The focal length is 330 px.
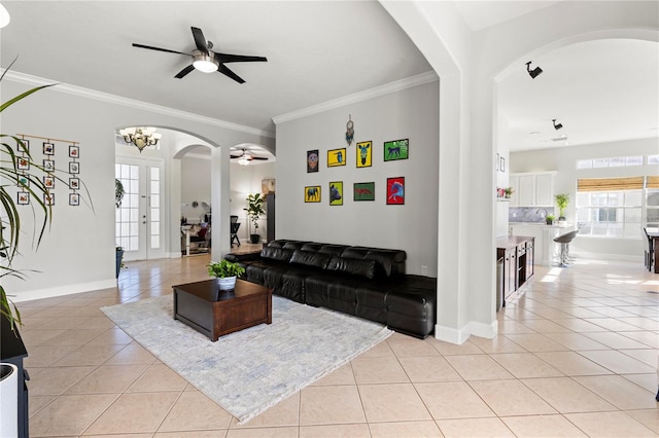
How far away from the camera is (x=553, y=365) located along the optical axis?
2.72 metres

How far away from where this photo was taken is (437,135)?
4.05m

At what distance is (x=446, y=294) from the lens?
321 centimetres

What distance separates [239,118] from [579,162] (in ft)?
27.9

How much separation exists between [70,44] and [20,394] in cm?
366

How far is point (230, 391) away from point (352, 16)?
324cm

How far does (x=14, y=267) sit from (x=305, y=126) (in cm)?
461

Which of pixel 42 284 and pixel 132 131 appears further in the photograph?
pixel 132 131

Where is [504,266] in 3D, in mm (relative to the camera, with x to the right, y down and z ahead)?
(2179, 598, 4109)

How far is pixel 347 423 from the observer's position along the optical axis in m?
2.01

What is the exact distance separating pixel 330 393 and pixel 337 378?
20cm

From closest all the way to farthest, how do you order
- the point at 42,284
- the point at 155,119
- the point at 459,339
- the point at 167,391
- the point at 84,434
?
the point at 84,434 < the point at 167,391 < the point at 459,339 < the point at 42,284 < the point at 155,119

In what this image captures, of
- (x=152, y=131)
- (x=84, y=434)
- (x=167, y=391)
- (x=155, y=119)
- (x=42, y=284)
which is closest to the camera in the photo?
(x=84, y=434)

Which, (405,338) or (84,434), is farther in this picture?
(405,338)

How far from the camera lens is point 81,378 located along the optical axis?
2482 millimetres

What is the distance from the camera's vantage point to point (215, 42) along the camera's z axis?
3.46 meters

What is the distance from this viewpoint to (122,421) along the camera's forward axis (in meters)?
2.01

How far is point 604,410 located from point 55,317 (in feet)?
17.2

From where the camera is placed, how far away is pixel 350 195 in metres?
5.09

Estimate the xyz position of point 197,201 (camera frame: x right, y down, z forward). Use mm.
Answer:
(-4139, -564, 10297)

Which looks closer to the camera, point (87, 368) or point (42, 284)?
point (87, 368)

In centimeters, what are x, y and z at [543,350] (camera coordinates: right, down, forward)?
(196, 121, 302)

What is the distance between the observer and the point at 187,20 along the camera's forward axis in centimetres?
306
